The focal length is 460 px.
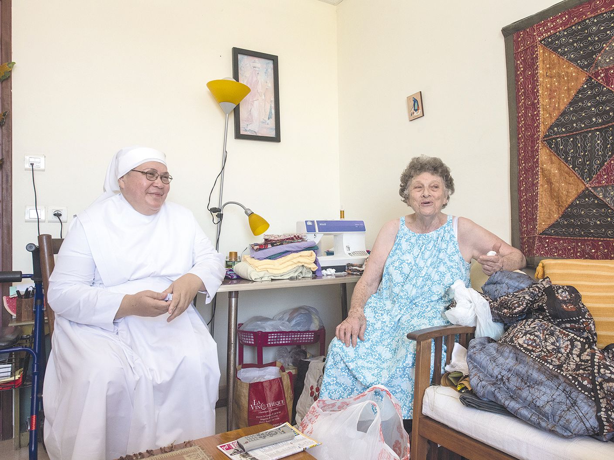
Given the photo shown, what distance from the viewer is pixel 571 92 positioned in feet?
6.30

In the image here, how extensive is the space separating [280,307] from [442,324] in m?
1.59

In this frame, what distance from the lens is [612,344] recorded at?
4.60 ft

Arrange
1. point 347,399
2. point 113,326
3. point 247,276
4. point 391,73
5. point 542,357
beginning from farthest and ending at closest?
point 391,73 → point 247,276 → point 113,326 → point 347,399 → point 542,357

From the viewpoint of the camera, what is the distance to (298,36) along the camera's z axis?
11.2 ft

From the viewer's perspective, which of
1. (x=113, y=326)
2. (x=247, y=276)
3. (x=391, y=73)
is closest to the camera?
(x=113, y=326)

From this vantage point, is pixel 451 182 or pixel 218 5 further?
pixel 218 5

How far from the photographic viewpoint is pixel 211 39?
10.1 feet

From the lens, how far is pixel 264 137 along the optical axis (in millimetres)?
3216

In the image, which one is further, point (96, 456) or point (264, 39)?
point (264, 39)

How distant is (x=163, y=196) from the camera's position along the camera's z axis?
2013mm

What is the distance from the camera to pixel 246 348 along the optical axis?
121 inches

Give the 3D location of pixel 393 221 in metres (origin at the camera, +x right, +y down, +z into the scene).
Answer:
(0.42, -0.04, 2.21)

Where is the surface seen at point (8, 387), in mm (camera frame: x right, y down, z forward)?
(-1361, 722, 2146)

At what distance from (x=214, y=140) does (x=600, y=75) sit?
218cm

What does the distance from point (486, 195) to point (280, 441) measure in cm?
165

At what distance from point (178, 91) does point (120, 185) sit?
3.92 feet

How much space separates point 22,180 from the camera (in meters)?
2.54

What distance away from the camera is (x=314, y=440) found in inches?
50.6

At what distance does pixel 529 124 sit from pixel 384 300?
1037 mm

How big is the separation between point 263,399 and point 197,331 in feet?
2.07

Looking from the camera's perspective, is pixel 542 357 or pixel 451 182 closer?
pixel 542 357

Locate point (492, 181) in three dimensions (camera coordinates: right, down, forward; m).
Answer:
(0.93, -0.24, 2.29)
